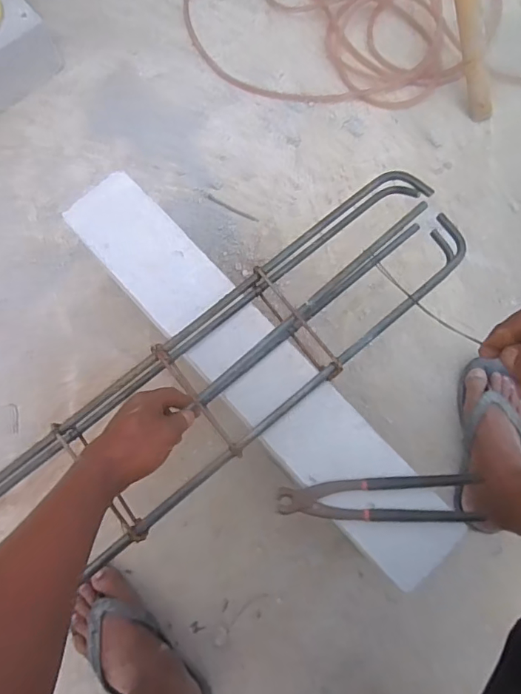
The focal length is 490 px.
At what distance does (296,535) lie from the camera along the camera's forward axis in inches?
29.53

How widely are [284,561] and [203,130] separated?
75.7 cm

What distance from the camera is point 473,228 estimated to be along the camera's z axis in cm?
84.4

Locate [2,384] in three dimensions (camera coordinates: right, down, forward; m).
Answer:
(-0.418, 0.061, 0.792)

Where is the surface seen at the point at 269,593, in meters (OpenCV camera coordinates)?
(0.014, 0.367, 0.727)

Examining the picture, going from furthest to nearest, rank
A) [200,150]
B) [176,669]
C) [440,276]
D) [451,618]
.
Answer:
1. [200,150]
2. [451,618]
3. [176,669]
4. [440,276]

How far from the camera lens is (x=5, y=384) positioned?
0.792 meters

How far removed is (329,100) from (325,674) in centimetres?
96.3

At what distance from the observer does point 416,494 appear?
550 mm

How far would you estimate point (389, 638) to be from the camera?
0.714 metres

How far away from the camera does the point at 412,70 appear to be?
3.094 feet

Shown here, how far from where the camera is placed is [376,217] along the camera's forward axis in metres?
0.863

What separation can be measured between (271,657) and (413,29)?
113.9 centimetres

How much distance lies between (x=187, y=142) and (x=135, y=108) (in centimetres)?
12.5

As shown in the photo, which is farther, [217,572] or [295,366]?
[217,572]

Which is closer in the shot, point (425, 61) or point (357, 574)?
point (357, 574)

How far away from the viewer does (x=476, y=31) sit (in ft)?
2.698

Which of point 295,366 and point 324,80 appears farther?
point 324,80

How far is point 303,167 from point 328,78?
0.648 feet

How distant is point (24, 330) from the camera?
81.5 cm

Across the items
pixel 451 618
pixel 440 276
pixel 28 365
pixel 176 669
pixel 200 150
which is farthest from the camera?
pixel 200 150

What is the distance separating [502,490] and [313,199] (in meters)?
0.564

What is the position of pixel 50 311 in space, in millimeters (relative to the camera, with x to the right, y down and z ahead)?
(-354, -59, 825)
